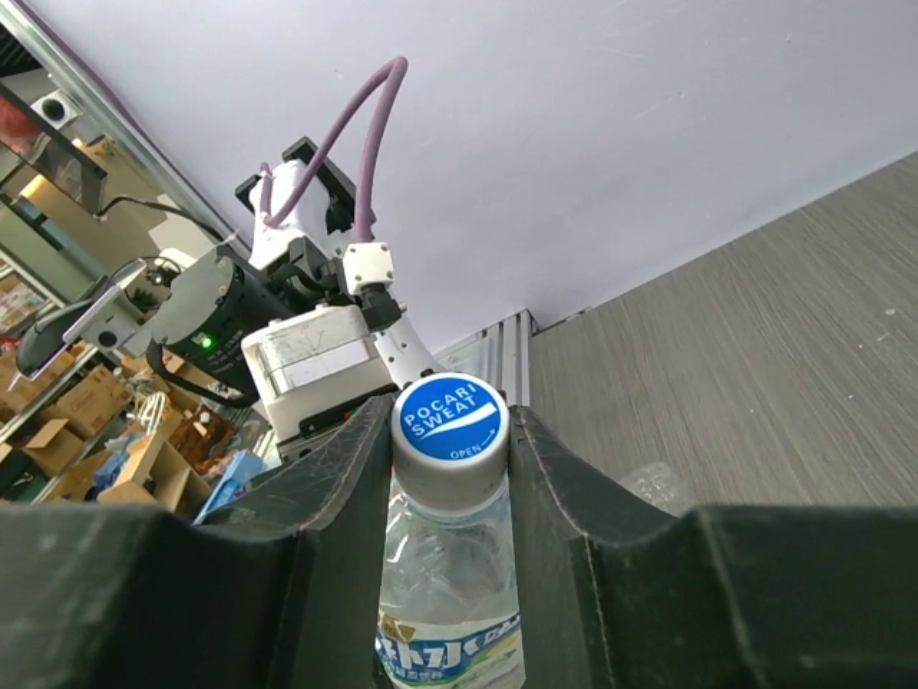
Between the blue label @ (451, 416) and the blue-label Pocari Sweat bottle @ (448, 630), the greater distance from the camera belongs to the blue-label Pocari Sweat bottle.
